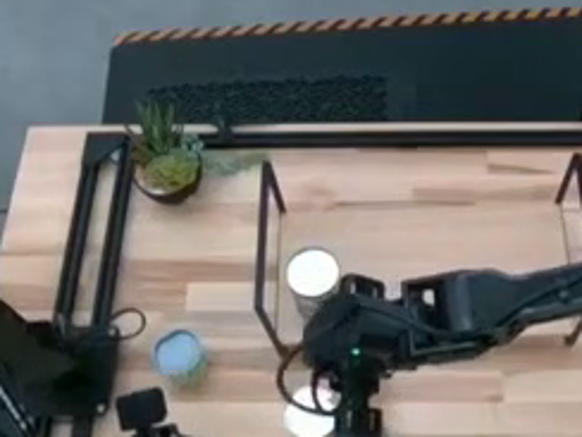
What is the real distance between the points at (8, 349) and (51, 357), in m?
0.049
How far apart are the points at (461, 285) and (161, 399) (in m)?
0.361
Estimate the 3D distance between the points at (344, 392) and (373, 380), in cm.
3.6
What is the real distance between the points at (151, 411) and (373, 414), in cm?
23.8
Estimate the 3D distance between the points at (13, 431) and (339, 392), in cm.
32.0
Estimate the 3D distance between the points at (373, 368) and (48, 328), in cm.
40.4
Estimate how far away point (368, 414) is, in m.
0.806
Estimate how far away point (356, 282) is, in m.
0.853
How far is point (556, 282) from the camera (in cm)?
69.1
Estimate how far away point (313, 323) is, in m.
0.782
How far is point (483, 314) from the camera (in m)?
0.694
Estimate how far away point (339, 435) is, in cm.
78.7
